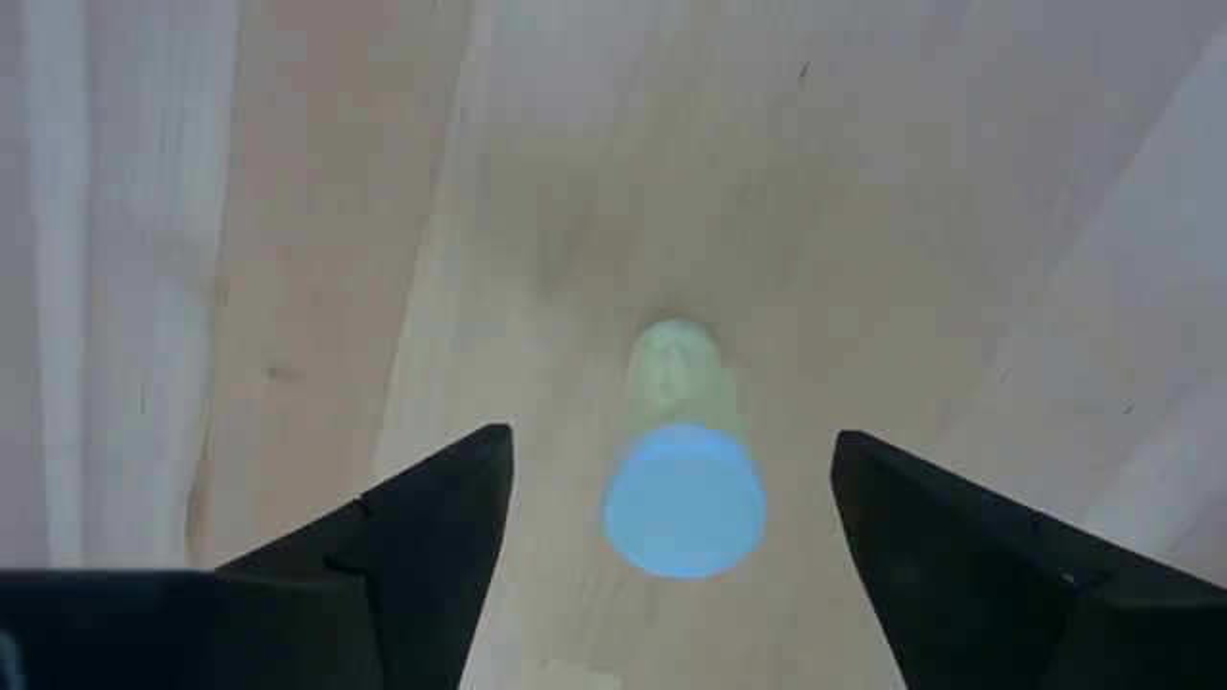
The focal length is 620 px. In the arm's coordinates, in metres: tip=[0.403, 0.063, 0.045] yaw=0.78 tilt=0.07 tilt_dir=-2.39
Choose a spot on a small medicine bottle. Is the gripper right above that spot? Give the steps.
Small medicine bottle: pixel (685, 460)
Where the gripper would land: (676, 458)
Gap right in the image ~ 0.001 m
Gap up in the image ~ 0.006 m
Image right, in the arm's axes = (cos(yaw), sin(yaw)) = (cos(0.78), sin(0.78)) = (0.711, 0.703)
Image up, in the arm's axes = (-sin(yaw), cos(yaw)) = (-0.703, 0.711)
Move = gap right * image right + gap up * image up = 0.001 * (0.711, 0.703) + 0.006 * (-0.703, 0.711) = (-0.004, 0.005) m
Target = tip + move = (0.403, 0.063) + (-0.004, 0.005) = (0.399, 0.068) m
Length of the move = sqrt((-0.004)**2 + 0.005**2) = 0.006 m
Lined up (within 0.02 m)? 0.006 < 0.02, so yes
